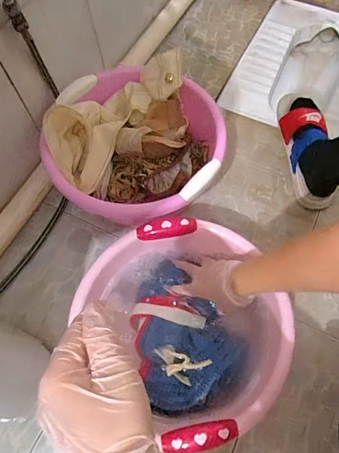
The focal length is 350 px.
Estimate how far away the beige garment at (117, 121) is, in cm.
68.8
